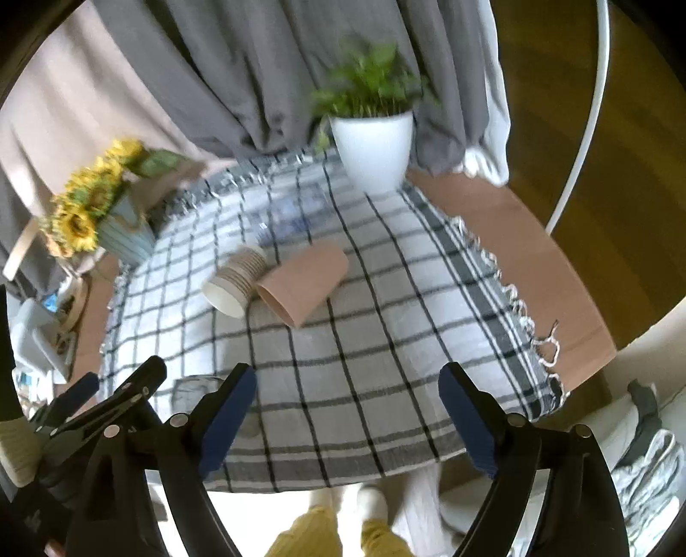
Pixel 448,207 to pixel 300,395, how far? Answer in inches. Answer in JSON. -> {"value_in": 15.0}
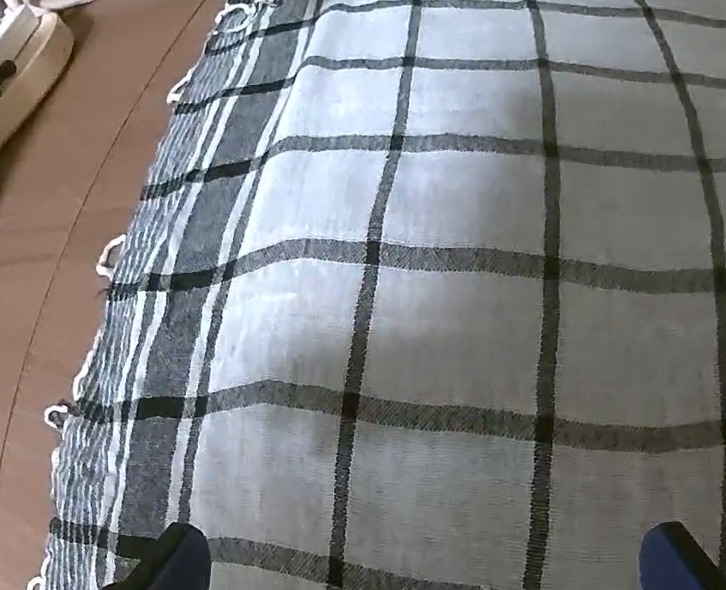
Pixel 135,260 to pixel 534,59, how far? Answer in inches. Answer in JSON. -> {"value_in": 7.7}
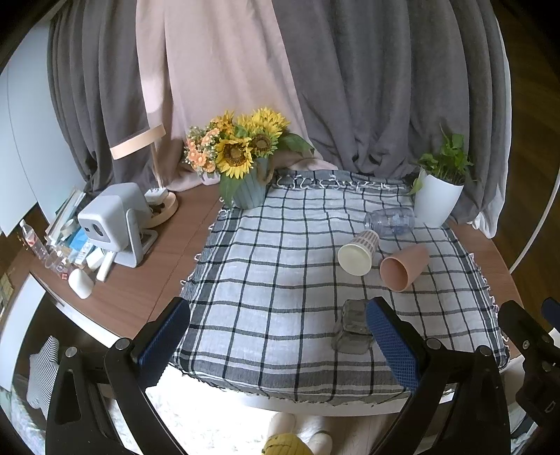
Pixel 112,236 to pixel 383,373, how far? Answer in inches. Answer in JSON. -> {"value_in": 20.6}
